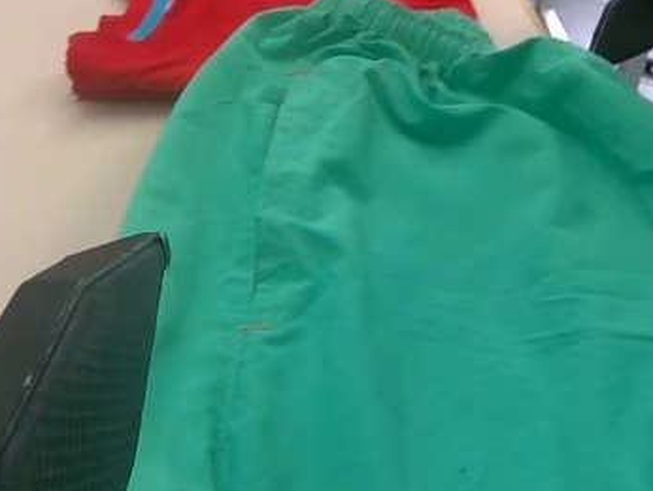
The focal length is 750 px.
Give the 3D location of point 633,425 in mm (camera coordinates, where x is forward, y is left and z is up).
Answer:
(218, -89, -53)

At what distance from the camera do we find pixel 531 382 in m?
0.231

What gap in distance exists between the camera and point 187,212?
261 millimetres

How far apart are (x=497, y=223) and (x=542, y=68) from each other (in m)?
0.081

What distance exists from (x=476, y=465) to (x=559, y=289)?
0.246ft

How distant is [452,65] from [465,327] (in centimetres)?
14.4

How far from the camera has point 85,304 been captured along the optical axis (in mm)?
74

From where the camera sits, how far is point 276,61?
0.342 m

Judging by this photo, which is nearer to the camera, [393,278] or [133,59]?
[393,278]

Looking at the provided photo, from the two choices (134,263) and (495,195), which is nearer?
(134,263)

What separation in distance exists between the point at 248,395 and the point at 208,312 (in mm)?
33

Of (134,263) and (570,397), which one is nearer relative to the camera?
(134,263)

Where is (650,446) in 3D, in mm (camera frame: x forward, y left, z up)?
(213, -92, -57)

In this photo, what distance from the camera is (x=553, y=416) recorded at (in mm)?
222

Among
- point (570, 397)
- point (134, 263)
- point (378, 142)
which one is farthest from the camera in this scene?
point (378, 142)

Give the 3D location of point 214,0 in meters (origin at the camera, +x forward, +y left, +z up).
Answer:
(0.423, 0.066, 0.143)

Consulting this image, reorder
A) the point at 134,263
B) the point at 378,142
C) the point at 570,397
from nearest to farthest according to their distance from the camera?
the point at 134,263, the point at 570,397, the point at 378,142

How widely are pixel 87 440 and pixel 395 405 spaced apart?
160 mm

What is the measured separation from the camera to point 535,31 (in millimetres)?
422

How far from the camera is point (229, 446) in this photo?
0.667 ft

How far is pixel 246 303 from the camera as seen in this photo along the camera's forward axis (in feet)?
0.781

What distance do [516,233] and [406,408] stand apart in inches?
3.51

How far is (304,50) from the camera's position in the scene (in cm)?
34.7
